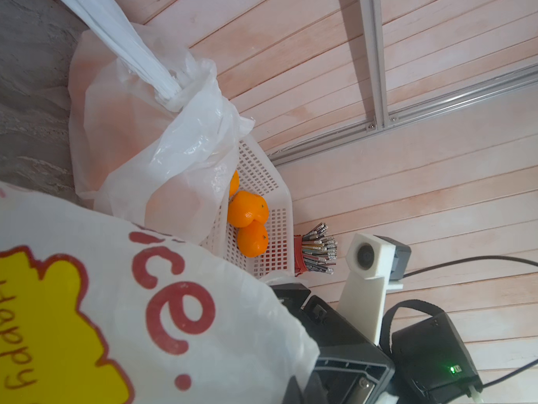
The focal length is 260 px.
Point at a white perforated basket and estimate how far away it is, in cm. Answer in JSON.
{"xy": [261, 180], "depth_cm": 60.6}
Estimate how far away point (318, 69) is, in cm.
53.9
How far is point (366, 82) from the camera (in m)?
0.601
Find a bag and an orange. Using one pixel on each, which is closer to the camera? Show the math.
Bag: at (147, 119), depth ~ 26.1 cm
Orange: at (253, 234), depth ~ 55.6 cm
Compare the depths: 26.1 < 55.6
Closer: bag
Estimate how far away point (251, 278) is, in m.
0.105
